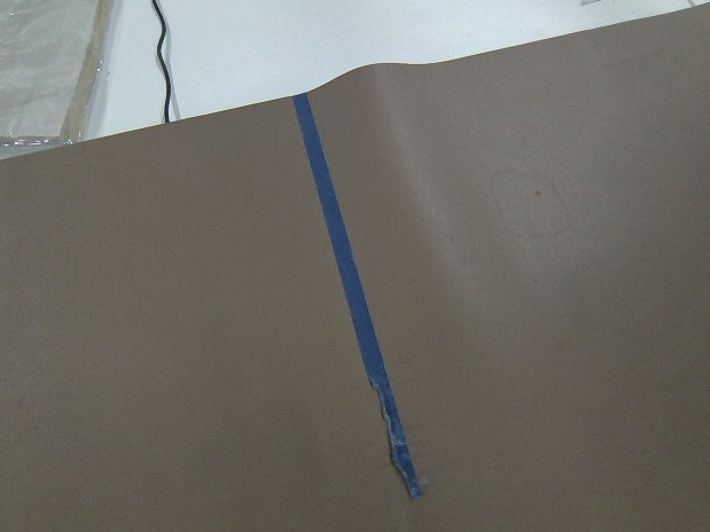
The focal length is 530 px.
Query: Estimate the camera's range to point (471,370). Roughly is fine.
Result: 27 cm from the camera.
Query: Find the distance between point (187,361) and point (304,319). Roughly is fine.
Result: The distance is about 7 cm.
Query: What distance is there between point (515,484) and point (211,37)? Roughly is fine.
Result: That's roughly 49 cm.
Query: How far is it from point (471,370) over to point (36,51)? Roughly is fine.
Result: Best guess: 52 cm.
